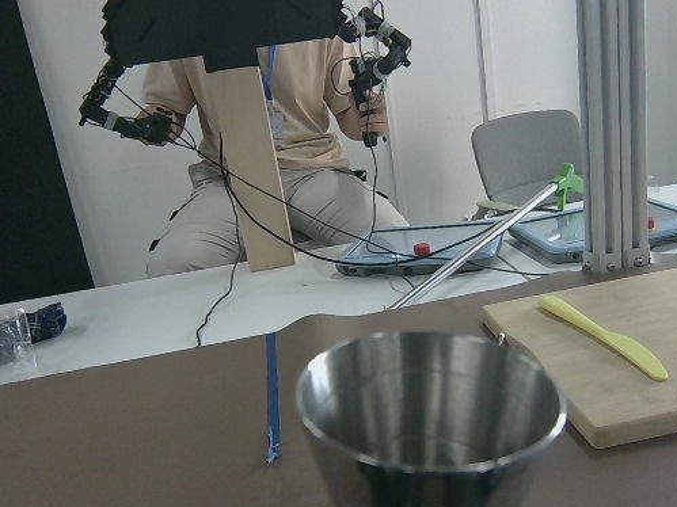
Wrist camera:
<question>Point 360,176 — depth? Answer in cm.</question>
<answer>Its depth is about 167 cm.</answer>
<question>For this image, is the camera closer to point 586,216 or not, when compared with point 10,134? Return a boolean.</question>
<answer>true</answer>
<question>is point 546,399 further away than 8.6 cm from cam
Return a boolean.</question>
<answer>true</answer>
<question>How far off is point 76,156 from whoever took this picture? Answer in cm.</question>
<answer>About 244 cm from the camera.</answer>
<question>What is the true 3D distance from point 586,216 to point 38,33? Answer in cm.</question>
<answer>Straight line: 225 cm.</answer>
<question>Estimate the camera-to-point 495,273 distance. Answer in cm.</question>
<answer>Close to 106 cm.</answer>
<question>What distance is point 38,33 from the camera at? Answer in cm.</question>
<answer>232 cm or so.</answer>
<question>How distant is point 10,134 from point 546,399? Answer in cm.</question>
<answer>248 cm</answer>
